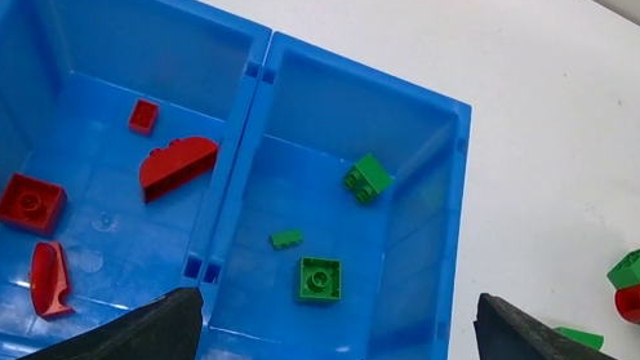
1. side-to-side offset of the green brick at pixel (638,263) from fingertips
Give it in cm. Return JSON. Count left as positive.
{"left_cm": -28.2}
2. how far ahead of the gripper tips is the green brick at pixel (638,263) along its axis
Give it in cm. Return JSON.
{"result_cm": 22.1}
